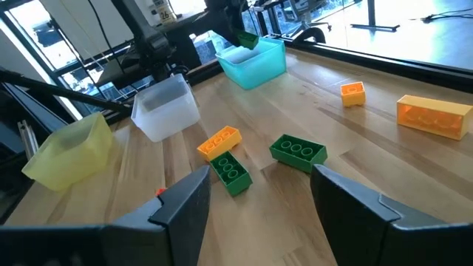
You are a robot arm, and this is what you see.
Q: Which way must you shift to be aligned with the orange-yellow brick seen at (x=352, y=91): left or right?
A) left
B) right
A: B
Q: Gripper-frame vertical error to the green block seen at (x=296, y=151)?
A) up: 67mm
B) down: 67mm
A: B
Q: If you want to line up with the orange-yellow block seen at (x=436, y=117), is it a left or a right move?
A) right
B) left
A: A
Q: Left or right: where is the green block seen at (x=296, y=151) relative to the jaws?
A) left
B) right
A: B
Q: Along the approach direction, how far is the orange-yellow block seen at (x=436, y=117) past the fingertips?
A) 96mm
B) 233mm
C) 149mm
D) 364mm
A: C
